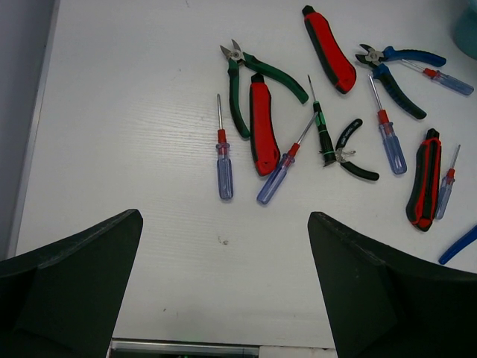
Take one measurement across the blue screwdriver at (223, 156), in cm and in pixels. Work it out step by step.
Physical size ≈ 15.8 cm
Endpoints: (219, 94), (226, 199)
Apparent size = √((226 − 219)² + (199 − 94)²) = 105 px
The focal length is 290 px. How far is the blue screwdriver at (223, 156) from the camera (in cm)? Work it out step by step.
Depth = focal length × physical size / apparent size = 290 × 15.8 / 105 = 43.6 cm
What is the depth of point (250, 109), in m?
0.431
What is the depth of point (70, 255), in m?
0.087
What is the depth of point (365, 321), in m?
0.086
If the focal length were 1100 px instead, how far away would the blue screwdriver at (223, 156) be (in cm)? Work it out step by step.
Depth = focal length × physical size / apparent size = 1100 × 15.8 / 105 = 165.5 cm
